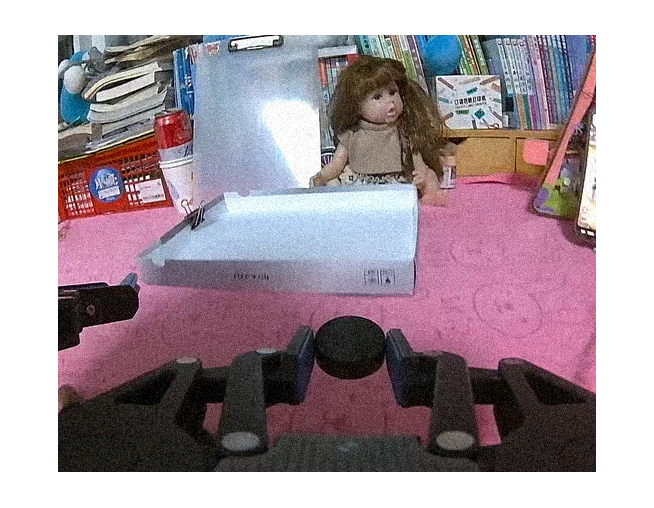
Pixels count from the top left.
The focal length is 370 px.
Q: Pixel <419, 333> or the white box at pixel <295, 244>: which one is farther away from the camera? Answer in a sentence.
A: Seen from the camera, of pixel <419, 333> and the white box at pixel <295, 244> the further one is the white box at pixel <295, 244>.
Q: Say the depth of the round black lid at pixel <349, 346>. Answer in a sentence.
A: The round black lid at pixel <349, 346> appears at a camera distance of 12.6 centimetres.
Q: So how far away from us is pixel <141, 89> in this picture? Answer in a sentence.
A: Relative to the camera, pixel <141, 89> sits at a depth of 58.3 centimetres.
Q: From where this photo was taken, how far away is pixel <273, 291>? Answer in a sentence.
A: Along the camera's viewing axis, pixel <273, 291> is 34.6 centimetres out.
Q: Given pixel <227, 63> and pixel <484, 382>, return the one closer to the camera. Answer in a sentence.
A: Comparing pixel <227, 63> and pixel <484, 382>, the smaller distance from the camera belongs to pixel <484, 382>.
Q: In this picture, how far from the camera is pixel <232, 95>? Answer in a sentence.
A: As far as I can tell, pixel <232, 95> is 59.0 centimetres from the camera.
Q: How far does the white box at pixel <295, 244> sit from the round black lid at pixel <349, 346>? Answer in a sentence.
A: Taking depth into account, the round black lid at pixel <349, 346> and the white box at pixel <295, 244> are 31.8 centimetres apart.
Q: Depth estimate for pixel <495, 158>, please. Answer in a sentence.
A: The depth of pixel <495, 158> is 58.2 centimetres.
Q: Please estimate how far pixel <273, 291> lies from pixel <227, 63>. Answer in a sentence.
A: Pixel <273, 291> and pixel <227, 63> are 45.8 centimetres apart.
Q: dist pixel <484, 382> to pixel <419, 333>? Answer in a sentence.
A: Taking depth into account, pixel <484, 382> and pixel <419, 333> are 19.4 centimetres apart.
